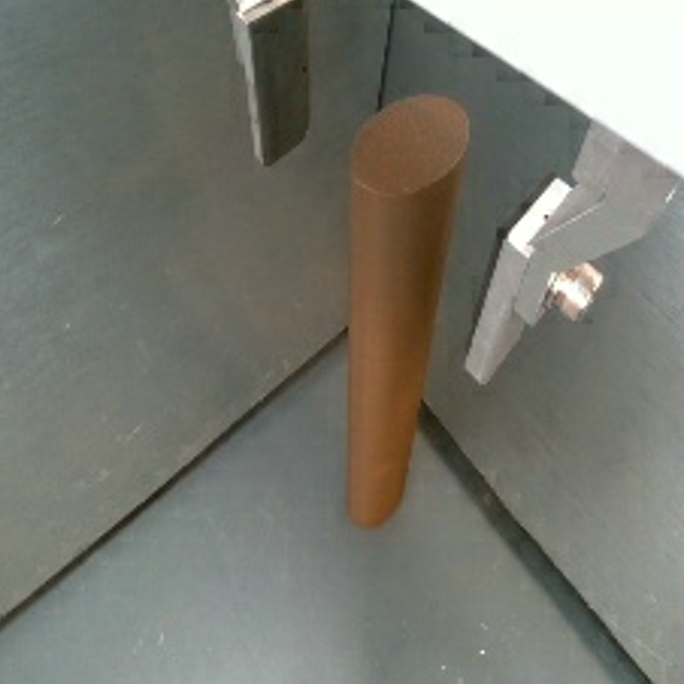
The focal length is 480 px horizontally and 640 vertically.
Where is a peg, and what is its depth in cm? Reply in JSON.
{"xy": [394, 316], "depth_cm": 12.6}
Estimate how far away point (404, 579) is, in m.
0.211
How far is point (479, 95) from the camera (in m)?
0.236
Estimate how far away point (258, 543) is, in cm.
21.9
